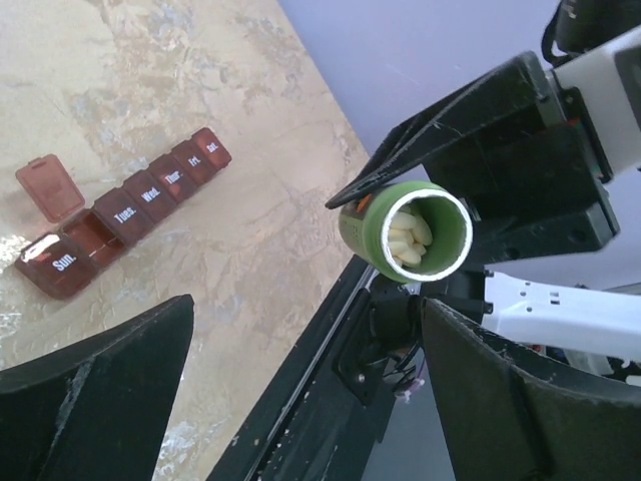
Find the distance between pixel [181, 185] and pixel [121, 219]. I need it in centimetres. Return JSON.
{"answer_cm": 6.3}
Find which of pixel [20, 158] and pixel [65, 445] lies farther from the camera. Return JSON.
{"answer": "pixel [20, 158]"}
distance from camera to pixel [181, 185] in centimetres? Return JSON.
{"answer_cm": 33.1}
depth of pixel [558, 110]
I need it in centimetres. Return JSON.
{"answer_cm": 18.3}
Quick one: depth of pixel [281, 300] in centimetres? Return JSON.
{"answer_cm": 41.1}
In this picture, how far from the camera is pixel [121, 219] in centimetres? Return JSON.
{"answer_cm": 28.4}
